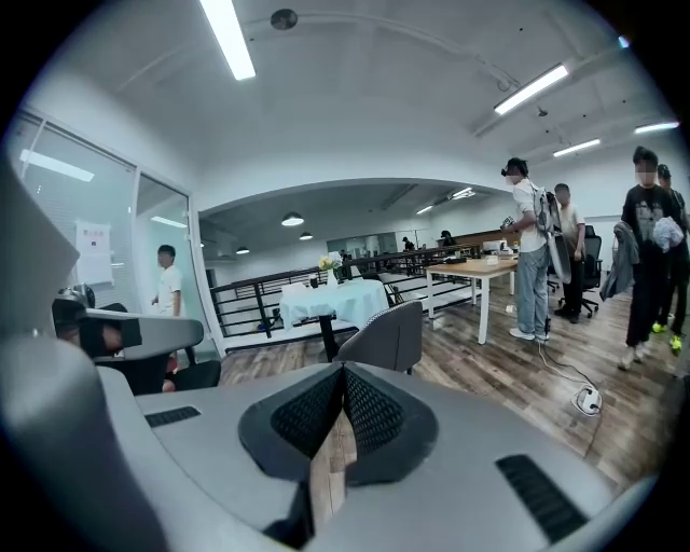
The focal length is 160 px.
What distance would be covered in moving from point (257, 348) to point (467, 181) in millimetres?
4608

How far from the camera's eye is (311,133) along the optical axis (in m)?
1.94

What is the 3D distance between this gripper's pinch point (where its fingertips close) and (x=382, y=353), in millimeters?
555

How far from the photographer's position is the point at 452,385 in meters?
0.96

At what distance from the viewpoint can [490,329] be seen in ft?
4.94

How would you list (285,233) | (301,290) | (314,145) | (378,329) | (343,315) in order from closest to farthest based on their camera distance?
(378,329), (343,315), (301,290), (314,145), (285,233)

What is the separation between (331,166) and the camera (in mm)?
2046

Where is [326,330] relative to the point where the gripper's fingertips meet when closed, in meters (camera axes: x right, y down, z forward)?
(-0.165, 0.396, 1.313)

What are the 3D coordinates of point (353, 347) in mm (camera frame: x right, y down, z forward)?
(26, 227, 527)

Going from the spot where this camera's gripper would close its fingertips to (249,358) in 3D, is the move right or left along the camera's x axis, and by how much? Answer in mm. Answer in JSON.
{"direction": "left", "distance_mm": 1234}

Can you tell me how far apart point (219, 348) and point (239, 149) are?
2.93 meters

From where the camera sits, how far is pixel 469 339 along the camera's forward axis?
4.786 ft

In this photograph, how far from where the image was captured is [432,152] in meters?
2.29

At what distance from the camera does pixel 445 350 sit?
1.40 m

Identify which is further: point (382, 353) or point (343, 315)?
point (343, 315)

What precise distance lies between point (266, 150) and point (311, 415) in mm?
2893

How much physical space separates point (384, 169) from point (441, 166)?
1.20 meters

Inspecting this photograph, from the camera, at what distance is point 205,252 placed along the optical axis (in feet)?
12.50

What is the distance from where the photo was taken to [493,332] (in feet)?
4.67

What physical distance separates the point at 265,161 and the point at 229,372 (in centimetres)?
282.4

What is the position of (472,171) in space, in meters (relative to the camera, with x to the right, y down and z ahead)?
(2.583, -2.204, 2.438)

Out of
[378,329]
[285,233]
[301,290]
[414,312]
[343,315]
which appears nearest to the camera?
[378,329]

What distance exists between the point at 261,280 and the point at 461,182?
3827 mm

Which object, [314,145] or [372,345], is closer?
[372,345]

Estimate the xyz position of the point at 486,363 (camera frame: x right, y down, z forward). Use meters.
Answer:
(1.205, 0.711, 1.037)

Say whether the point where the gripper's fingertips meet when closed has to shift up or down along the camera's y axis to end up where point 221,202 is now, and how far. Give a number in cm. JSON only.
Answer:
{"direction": "up", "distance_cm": 115.9}

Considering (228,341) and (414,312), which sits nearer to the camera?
(414,312)
